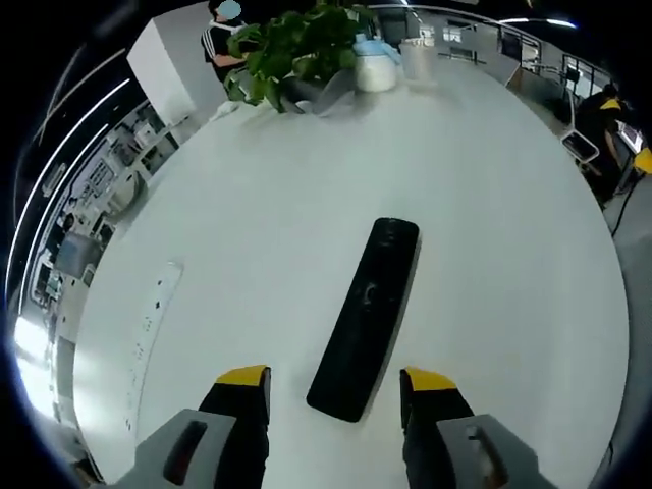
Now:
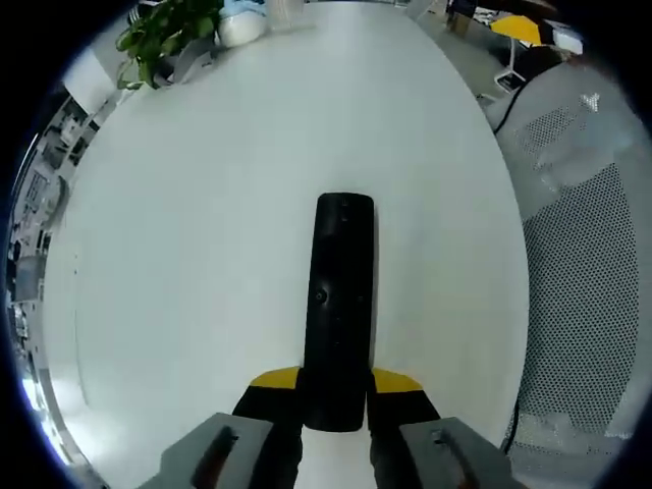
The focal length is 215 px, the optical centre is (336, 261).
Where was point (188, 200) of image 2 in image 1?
[429, 290]
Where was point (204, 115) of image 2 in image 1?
[396, 172]
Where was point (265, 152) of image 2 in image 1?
[503, 252]
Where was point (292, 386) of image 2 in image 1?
on the gripper
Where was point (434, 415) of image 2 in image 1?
on the gripper
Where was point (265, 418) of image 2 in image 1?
on the gripper
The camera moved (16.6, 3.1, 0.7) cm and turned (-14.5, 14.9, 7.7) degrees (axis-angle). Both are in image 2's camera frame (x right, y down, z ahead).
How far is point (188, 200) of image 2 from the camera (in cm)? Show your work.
In image 1: (429, 290)
Lens distortion: too large to triangulate
Depth ≈ 15.8 cm
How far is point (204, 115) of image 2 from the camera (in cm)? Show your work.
In image 1: (396, 172)
Lens distortion: too large to triangulate
Depth ≈ 18.9 cm
